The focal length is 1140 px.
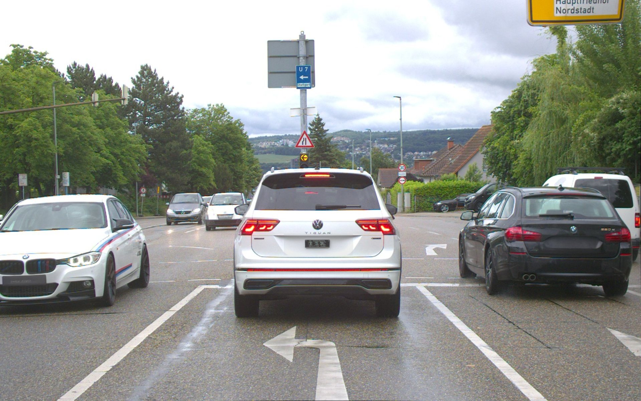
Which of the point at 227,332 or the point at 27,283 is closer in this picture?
the point at 227,332

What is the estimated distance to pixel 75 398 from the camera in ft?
26.1

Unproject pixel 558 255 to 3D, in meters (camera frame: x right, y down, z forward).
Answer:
(2.94, 0.71, 14.00)

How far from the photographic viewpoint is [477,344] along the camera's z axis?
10.6m

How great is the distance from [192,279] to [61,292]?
4.34m

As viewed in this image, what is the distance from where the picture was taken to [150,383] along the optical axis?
28.1ft

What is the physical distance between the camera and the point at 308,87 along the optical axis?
48130mm

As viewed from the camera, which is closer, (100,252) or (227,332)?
(227,332)

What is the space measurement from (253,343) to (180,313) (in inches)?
106

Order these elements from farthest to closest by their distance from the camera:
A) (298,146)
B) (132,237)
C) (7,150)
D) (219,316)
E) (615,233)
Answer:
(7,150) → (298,146) → (132,237) → (615,233) → (219,316)

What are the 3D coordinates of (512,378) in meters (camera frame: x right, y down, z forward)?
(1.50, 1.40, 8.84)

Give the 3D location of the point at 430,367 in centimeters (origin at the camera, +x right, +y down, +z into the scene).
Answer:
(92, 139, 934)

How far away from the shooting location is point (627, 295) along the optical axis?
15017mm

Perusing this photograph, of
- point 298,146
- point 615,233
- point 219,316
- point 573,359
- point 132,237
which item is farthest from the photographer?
point 298,146

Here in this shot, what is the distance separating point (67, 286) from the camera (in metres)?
14.3

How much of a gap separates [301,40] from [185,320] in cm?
3669

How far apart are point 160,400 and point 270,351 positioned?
2.38m

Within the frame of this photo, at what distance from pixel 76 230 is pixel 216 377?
707 cm

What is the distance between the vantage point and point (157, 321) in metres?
12.4

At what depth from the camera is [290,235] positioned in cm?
1170

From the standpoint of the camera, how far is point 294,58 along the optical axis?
48443mm

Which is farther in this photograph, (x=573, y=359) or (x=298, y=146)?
(x=298, y=146)

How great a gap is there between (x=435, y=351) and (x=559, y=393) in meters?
2.25
